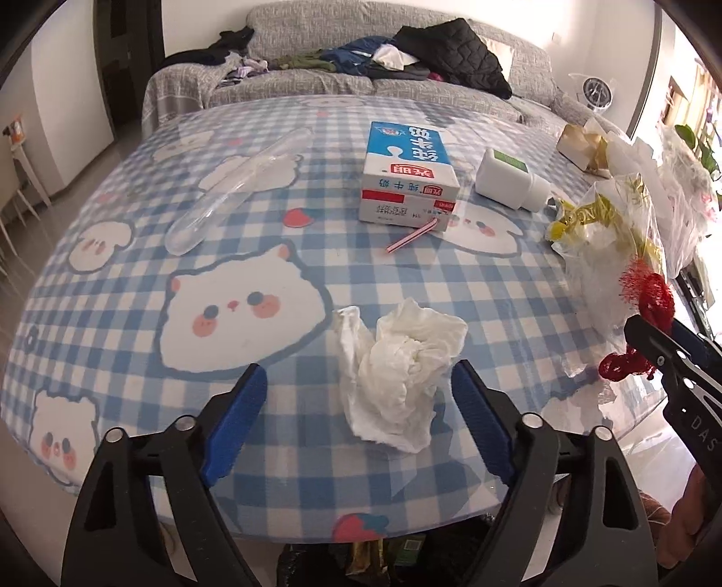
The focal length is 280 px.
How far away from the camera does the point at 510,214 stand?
0.222m

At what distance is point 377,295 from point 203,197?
17.7 centimetres

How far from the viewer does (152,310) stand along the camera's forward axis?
13.8 cm

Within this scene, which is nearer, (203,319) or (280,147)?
(203,319)

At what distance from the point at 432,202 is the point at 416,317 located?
3.73 inches

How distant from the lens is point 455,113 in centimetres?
42.1

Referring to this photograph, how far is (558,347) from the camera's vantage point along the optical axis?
14.2cm

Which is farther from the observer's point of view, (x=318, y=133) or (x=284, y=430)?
(x=318, y=133)

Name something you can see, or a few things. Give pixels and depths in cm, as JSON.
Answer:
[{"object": "tissue", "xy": [402, 370], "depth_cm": 9.8}]

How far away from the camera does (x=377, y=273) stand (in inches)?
6.55

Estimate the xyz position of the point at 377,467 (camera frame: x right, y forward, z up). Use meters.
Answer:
(0.008, 0.103, -0.073)

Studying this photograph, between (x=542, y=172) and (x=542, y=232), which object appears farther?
(x=542, y=172)

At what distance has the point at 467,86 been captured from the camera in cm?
93.0

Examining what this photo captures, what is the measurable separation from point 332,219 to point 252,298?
0.273ft

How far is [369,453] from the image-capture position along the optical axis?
0.350ft

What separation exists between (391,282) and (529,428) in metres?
0.114

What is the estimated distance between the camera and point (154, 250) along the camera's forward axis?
0.168m

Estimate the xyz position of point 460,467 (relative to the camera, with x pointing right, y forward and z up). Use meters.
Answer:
(0.047, 0.103, -0.078)
